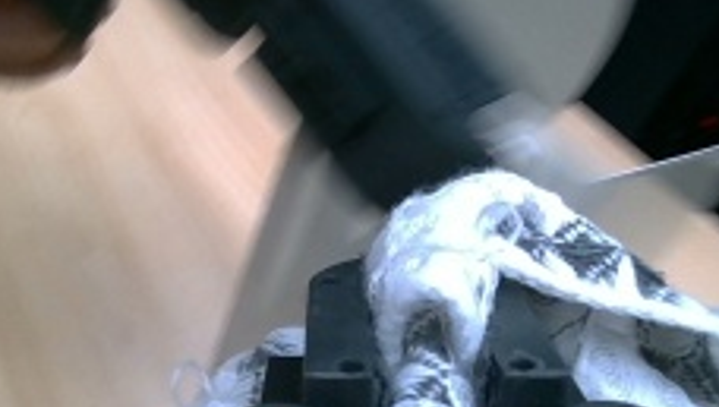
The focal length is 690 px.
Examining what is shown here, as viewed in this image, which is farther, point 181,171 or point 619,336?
point 181,171

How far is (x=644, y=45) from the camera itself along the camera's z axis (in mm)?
1593

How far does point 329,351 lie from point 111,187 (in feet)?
0.825

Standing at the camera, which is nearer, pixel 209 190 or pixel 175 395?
pixel 175 395

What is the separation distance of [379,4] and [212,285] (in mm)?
189

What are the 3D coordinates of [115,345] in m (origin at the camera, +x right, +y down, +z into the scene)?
(-0.087, 0.050, 0.238)

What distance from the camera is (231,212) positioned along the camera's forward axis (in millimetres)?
322

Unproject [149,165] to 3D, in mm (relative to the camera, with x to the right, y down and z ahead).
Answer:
(-100, -18, 327)

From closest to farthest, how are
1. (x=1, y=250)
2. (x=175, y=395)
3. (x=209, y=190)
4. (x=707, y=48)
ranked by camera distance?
1. (x=175, y=395)
2. (x=1, y=250)
3. (x=209, y=190)
4. (x=707, y=48)

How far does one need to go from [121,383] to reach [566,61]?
189mm

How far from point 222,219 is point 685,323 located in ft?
0.826

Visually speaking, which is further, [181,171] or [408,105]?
[181,171]

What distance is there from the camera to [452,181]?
0.310ft

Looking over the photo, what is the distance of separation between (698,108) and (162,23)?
5.366 ft

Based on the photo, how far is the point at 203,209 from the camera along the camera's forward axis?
12.47 inches

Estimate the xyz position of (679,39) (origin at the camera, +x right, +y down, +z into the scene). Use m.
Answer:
(0.713, -0.362, 1.579)

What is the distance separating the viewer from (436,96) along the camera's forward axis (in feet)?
0.359

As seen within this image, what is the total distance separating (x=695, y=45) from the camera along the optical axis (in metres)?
1.578

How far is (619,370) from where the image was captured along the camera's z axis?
91mm

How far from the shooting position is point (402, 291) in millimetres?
82

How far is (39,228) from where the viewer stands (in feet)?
0.883

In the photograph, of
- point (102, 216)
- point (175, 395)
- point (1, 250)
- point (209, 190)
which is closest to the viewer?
point (175, 395)

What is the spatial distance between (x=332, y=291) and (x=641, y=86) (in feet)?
5.559
